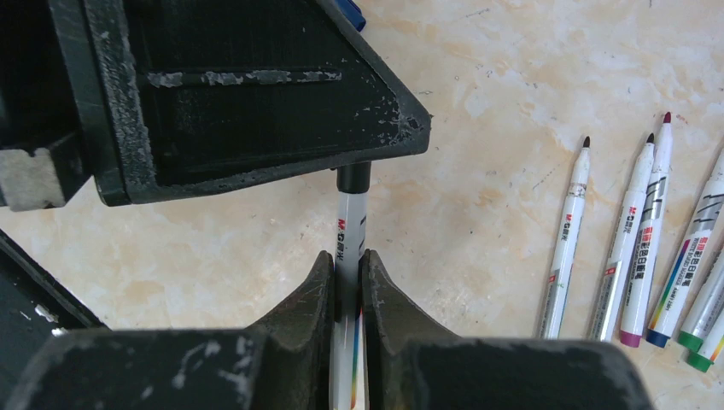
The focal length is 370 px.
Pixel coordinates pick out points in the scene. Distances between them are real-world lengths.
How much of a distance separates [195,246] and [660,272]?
274 mm

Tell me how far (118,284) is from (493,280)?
222 millimetres

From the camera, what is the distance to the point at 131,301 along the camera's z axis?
218mm

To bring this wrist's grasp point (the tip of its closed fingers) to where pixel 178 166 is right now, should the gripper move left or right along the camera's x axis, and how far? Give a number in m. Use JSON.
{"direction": "left", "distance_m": 0.035}

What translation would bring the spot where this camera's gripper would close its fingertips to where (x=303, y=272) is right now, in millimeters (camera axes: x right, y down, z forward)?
(-30, 17, 67)

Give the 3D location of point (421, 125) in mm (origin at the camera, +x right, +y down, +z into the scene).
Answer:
(18, -25, 111)

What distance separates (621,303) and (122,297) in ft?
0.966

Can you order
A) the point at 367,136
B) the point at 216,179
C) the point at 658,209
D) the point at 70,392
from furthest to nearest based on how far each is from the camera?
the point at 658,209 > the point at 367,136 > the point at 216,179 > the point at 70,392

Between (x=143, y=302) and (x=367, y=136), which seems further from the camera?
(x=143, y=302)

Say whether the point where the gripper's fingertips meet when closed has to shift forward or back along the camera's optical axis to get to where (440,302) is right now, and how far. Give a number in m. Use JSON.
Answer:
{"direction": "forward", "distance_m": 0.066}

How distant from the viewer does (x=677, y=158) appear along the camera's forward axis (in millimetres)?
215

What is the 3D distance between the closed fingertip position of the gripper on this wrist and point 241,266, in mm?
97

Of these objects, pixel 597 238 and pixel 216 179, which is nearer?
pixel 216 179

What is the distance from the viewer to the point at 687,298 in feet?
0.701

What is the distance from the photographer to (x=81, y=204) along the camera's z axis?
219 mm

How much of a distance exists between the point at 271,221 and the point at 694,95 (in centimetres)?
26.0

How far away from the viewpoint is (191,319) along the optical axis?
217 millimetres

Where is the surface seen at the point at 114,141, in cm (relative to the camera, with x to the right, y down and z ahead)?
(-4.5, -1.2, 6.6)

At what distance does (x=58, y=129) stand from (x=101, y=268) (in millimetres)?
190

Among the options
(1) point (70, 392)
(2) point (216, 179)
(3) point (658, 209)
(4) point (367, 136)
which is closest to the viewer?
(1) point (70, 392)

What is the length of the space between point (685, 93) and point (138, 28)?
0.908ft

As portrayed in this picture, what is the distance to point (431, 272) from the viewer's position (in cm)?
21.6

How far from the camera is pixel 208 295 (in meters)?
0.217

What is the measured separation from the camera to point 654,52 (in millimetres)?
216

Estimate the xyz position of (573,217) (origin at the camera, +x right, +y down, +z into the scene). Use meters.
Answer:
(0.119, 0.006, 0.207)

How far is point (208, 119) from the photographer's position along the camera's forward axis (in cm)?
8.1

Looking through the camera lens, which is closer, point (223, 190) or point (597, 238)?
point (223, 190)
